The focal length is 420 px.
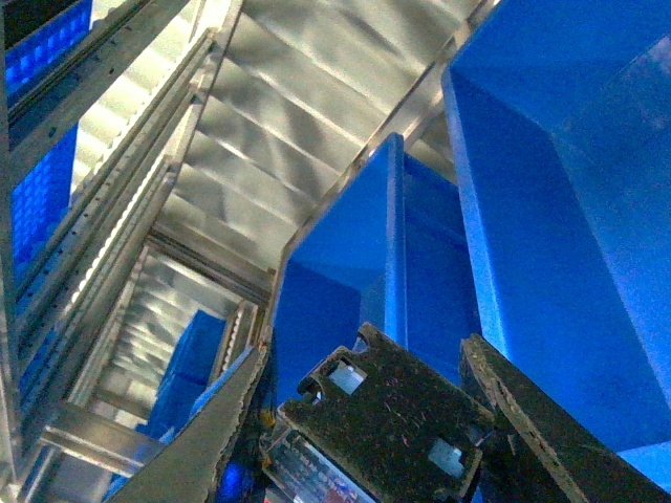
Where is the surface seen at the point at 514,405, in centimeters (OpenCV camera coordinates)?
(3.1, 2.6, 7.2)

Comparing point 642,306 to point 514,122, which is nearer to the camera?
point 642,306

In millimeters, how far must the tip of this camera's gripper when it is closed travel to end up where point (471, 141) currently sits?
356

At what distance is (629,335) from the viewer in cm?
35.4

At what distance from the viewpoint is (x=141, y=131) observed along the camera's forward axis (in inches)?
28.70

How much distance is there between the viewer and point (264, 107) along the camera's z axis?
3.703 feet

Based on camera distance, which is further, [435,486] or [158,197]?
[158,197]

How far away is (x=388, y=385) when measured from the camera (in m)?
0.078

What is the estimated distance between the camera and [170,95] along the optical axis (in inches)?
31.56

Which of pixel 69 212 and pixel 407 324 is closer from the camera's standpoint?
pixel 407 324

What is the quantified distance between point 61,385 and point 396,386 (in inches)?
40.68

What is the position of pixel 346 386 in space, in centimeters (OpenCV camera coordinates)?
(0.2, 2.4, 7.7)

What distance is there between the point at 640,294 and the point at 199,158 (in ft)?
3.874

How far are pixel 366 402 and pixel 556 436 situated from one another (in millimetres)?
31

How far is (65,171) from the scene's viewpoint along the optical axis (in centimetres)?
54.8

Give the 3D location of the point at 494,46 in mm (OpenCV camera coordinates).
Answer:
(181, -240, 474)

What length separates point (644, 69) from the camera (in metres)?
0.445

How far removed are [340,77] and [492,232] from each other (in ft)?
2.756

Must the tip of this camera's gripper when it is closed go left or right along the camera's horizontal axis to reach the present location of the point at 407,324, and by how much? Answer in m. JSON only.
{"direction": "right", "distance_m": 0.055}

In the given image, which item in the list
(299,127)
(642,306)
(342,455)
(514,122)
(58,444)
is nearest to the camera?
(342,455)

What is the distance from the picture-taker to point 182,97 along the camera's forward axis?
3.299 feet

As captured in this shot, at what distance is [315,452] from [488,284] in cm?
25.2

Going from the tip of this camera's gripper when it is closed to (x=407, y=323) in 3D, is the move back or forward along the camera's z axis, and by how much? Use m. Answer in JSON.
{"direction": "forward", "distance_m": 0.267}

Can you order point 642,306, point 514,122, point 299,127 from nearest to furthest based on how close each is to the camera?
point 642,306
point 514,122
point 299,127

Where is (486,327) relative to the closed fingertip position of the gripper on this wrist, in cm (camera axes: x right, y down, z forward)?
(9.3, 2.5, 17.7)

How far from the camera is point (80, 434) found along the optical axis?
87.3 centimetres

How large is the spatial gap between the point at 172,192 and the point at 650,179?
4.268 ft
